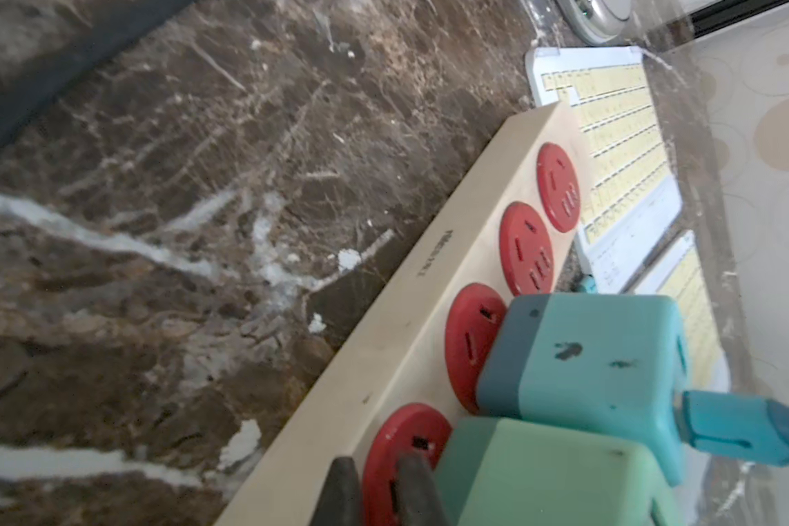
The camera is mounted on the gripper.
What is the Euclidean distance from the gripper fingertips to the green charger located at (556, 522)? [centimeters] 3.5 cm
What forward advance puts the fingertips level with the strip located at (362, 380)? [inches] 1.0 in
